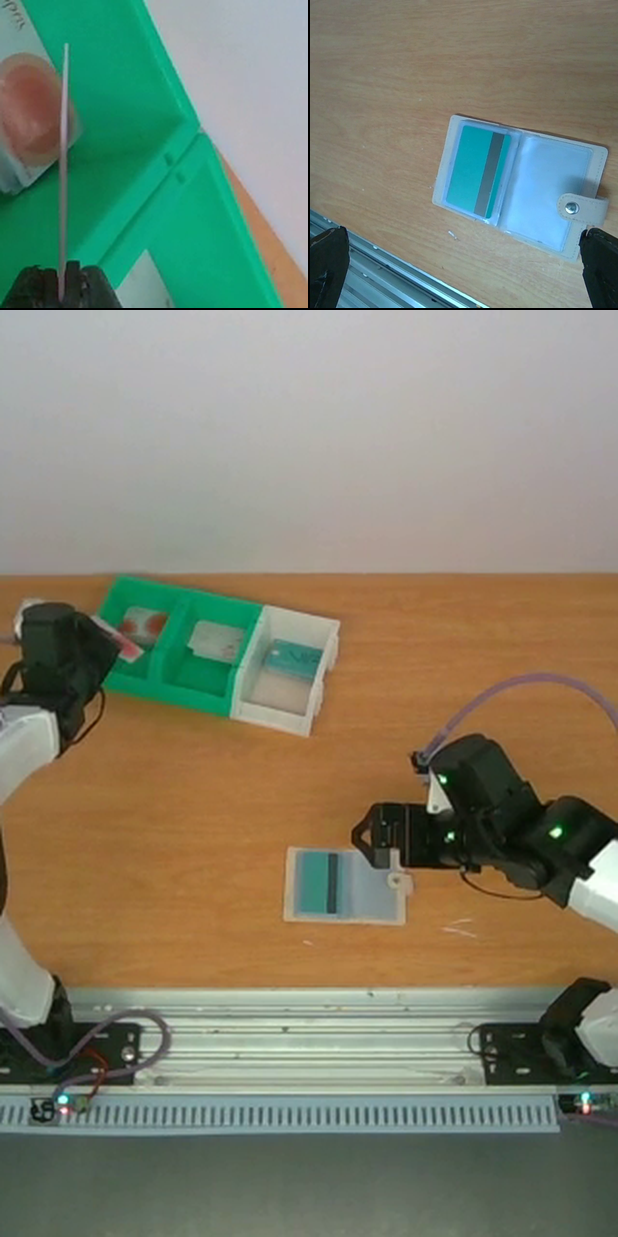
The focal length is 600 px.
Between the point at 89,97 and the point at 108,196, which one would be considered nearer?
the point at 108,196

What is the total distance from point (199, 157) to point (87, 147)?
5.6cm

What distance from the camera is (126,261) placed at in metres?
0.23

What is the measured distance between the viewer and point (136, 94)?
279 mm

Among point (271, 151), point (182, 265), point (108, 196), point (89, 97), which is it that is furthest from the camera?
point (271, 151)

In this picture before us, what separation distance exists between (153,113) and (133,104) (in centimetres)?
1.0

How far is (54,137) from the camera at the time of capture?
284 mm

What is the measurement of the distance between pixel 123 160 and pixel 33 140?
0.04 m

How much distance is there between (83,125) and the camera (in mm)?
300

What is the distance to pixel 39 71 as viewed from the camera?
28.3 cm

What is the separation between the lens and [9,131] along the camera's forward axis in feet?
0.87

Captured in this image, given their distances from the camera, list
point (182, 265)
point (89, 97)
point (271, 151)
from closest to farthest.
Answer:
1. point (89, 97)
2. point (182, 265)
3. point (271, 151)

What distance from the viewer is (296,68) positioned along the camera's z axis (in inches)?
15.14

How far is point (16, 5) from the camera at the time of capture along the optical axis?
0.28 metres

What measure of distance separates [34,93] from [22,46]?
0.02 meters

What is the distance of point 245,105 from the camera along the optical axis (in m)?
0.42

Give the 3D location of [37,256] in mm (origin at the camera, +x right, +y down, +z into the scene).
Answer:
(-42, 36, 215)

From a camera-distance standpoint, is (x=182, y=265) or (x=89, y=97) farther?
(x=182, y=265)

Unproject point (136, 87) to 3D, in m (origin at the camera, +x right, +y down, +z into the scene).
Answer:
(-0.009, -0.031, 0.277)

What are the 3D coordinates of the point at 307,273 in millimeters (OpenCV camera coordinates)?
(125, 97, 542)

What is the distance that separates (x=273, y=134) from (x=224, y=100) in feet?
0.14

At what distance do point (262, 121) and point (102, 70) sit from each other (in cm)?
17.6
